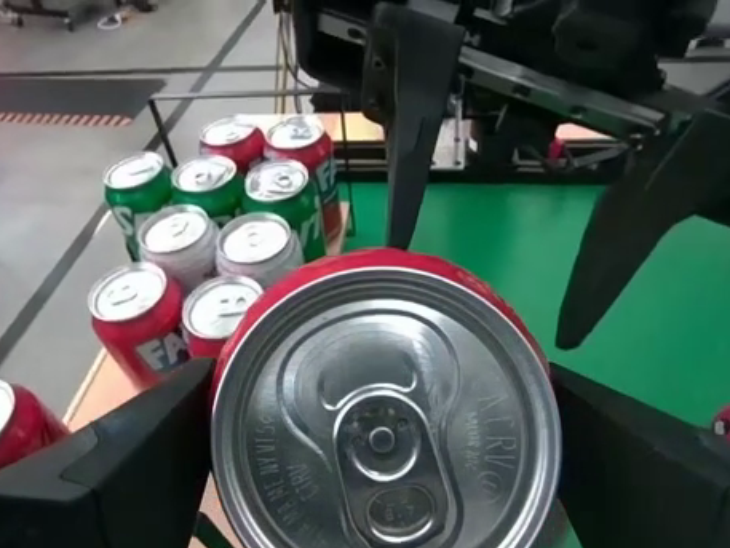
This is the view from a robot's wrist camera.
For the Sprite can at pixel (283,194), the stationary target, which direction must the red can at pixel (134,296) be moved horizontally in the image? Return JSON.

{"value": "right"}

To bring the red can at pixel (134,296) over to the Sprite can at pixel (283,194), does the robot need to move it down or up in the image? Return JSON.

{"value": "up"}

